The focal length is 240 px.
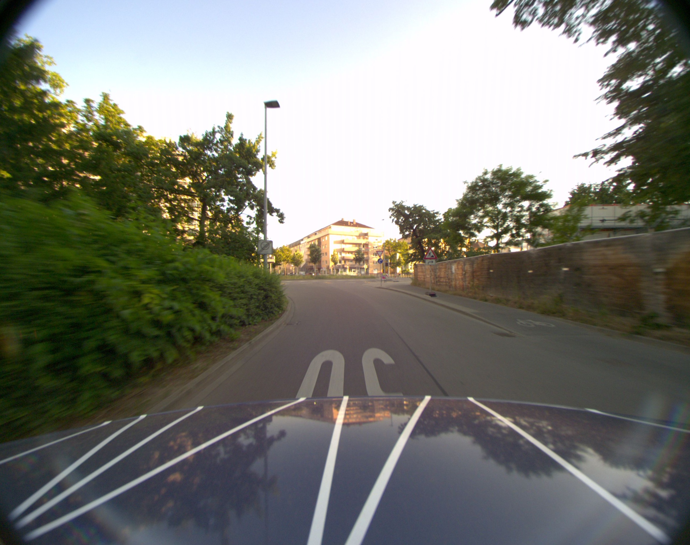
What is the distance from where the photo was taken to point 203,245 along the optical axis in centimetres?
957

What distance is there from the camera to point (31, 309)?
221 cm

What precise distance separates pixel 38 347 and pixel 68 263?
864 millimetres

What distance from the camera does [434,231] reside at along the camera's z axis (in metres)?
23.0

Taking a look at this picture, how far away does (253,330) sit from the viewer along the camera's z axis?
6.87 meters

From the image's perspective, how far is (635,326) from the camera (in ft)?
19.3

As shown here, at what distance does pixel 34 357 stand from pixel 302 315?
783 centimetres

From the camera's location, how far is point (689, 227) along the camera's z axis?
558 cm

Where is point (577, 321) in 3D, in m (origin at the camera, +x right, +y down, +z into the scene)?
(6.69, 1.35, 7.02)

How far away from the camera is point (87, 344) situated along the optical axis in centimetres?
250

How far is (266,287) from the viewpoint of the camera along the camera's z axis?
25.6ft

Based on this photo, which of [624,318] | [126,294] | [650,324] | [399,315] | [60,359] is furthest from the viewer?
[399,315]

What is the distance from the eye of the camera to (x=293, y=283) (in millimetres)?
30631

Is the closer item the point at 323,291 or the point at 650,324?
the point at 650,324

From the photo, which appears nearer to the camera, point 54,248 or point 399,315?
point 54,248

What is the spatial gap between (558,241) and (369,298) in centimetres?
920

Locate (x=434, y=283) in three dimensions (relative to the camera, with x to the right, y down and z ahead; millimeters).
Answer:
(7141, 664, 19631)

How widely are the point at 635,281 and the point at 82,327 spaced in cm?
1029

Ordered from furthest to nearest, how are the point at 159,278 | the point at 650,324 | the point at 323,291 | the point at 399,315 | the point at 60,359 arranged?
the point at 323,291, the point at 399,315, the point at 650,324, the point at 159,278, the point at 60,359

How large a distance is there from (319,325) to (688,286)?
27.8 ft

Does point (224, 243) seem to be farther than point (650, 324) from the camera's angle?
Yes

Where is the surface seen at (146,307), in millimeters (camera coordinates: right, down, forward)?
(-2661, 424, 3223)

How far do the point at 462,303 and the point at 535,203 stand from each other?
7595mm
